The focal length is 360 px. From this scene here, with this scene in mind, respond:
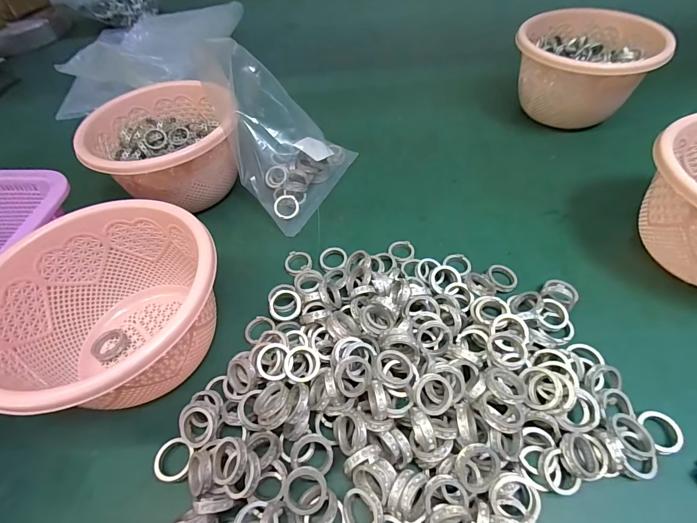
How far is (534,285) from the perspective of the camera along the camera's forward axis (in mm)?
297

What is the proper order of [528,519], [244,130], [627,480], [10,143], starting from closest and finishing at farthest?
1. [528,519]
2. [627,480]
3. [244,130]
4. [10,143]

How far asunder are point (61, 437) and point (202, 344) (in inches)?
4.37

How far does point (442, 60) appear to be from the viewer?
0.580m

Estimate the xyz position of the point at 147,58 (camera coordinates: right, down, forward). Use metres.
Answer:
(-0.287, -0.289, 0.510)

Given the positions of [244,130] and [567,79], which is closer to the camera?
[244,130]

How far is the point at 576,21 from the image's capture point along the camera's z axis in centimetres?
43.2

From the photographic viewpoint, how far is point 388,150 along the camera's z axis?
43.0 cm

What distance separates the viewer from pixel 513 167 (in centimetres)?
39.7

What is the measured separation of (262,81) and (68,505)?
352 mm

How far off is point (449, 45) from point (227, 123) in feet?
1.567

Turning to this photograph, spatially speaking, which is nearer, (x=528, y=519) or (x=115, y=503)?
(x=528, y=519)

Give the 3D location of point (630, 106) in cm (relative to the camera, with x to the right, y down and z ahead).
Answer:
(34.9, -19.1, 44.4)

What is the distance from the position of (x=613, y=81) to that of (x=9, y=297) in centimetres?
55.4

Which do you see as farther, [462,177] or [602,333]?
[462,177]

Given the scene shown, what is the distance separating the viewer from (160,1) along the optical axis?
0.735m

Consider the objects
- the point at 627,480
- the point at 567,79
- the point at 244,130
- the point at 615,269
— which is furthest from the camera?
the point at 567,79

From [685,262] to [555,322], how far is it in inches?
4.24

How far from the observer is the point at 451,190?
0.381 metres

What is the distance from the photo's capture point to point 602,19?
42.2 cm

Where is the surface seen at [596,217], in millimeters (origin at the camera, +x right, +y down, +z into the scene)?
(233, -41, 336)

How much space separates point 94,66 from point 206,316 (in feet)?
1.681

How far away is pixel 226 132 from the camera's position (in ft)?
1.092
